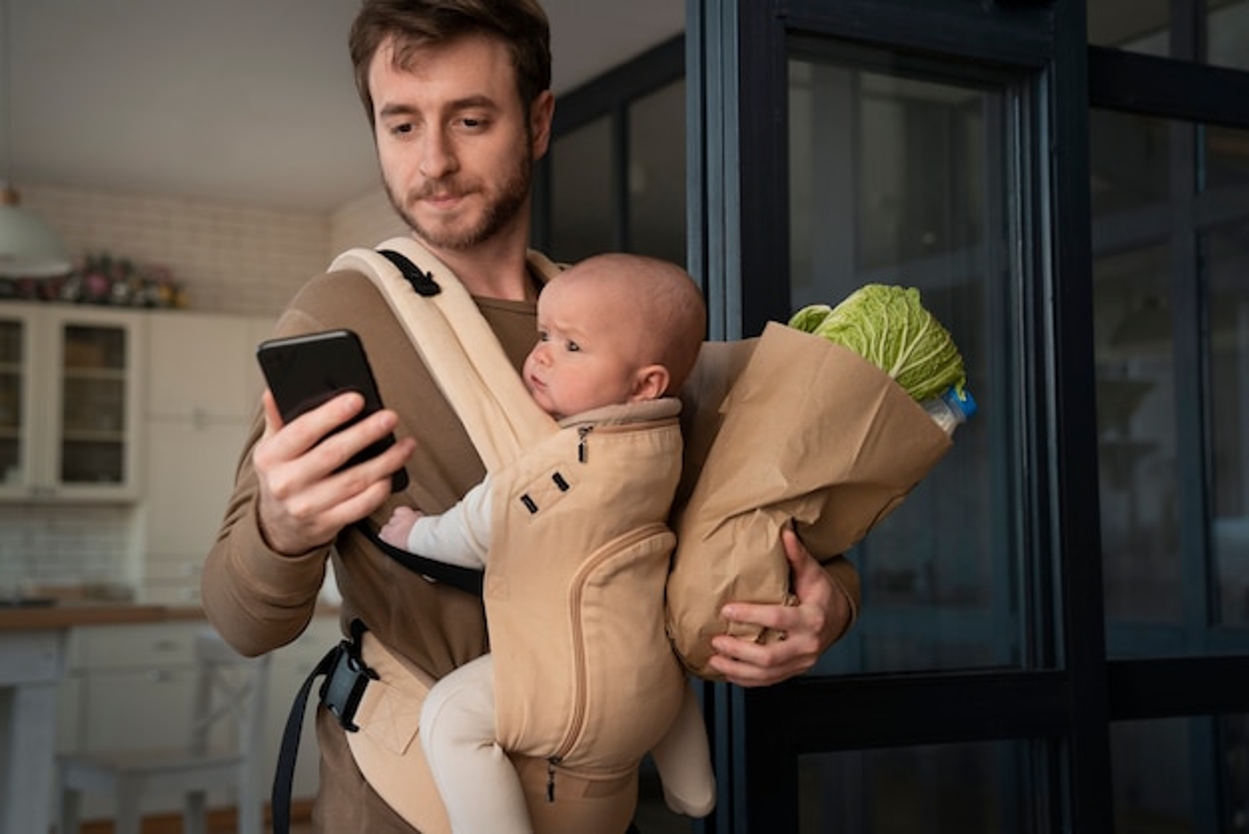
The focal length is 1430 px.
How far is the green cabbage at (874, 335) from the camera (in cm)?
123.1
